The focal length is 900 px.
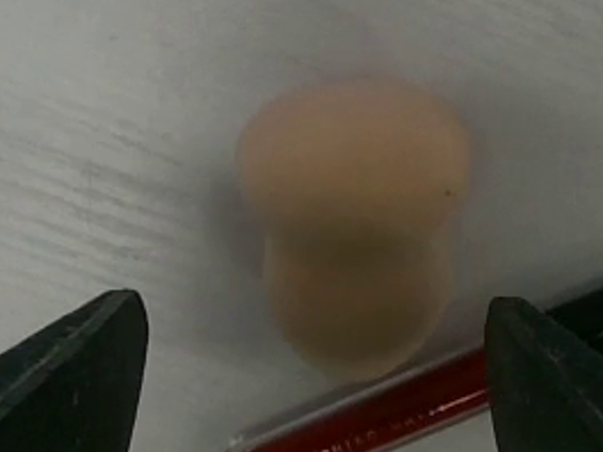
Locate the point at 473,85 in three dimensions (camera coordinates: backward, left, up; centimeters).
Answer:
(-16.6, -3.3, 2.6)

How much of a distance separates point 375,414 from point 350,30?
2.95 inches

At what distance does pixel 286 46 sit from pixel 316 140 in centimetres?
3.3

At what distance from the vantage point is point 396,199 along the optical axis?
14.3 cm

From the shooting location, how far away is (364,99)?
0.146 m

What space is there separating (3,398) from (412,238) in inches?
2.84

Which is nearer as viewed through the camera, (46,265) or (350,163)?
(350,163)

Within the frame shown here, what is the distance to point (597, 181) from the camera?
170 mm

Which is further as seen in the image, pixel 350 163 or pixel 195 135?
pixel 195 135

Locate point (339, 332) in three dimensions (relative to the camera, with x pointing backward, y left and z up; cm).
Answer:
(-15.3, -0.7, -1.8)

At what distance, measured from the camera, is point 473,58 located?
0.165m

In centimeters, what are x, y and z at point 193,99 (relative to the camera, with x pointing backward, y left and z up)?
(-17.1, 2.0, 2.4)

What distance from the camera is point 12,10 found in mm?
168

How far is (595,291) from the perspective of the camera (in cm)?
17.1

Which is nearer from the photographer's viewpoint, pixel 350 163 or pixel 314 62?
pixel 350 163

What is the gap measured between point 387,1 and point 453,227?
4.5 cm

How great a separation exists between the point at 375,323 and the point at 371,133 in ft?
0.108

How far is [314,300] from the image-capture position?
151 millimetres

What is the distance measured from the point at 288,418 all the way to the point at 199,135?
0.204 feet

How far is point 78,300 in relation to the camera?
0.184 metres

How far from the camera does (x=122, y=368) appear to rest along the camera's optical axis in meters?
0.142
